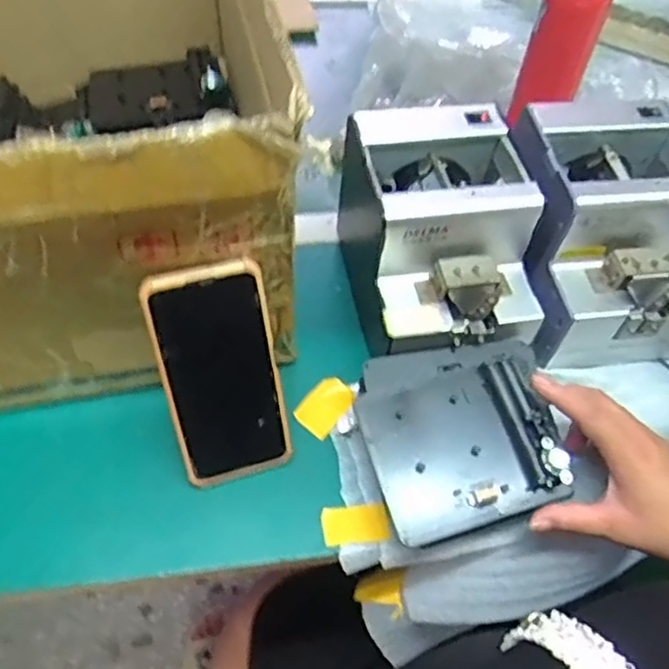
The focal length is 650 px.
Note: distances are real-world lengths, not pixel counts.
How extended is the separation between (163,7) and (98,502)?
0.49m

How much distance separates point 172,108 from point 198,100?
0.03m

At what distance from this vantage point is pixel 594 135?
1.728 ft

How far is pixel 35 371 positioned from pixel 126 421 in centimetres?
7.8

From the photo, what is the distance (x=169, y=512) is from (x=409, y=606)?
0.654 ft

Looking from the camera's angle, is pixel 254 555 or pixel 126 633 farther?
pixel 126 633

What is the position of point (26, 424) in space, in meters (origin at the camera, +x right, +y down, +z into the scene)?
(-0.238, 0.069, 0.502)

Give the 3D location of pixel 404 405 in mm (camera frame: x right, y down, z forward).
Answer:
(52, 53, 481)

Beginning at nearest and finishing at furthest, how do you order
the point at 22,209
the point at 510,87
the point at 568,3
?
the point at 22,209 → the point at 568,3 → the point at 510,87

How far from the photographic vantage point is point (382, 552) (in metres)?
0.47

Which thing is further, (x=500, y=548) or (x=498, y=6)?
(x=498, y=6)

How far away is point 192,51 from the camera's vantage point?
69.3 cm

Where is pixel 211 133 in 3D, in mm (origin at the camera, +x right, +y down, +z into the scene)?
(-68, -111, 359)

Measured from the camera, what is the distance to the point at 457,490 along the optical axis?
1.479ft

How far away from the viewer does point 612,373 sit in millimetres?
552

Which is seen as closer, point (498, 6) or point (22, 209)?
point (22, 209)

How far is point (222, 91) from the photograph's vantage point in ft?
2.13

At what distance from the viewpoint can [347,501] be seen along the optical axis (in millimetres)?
490

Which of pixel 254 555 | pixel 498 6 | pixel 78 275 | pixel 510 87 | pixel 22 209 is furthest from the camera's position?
pixel 498 6

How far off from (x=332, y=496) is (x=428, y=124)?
302 millimetres

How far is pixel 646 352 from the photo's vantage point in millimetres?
562

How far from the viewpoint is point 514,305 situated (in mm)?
503

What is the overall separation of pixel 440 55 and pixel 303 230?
0.757ft
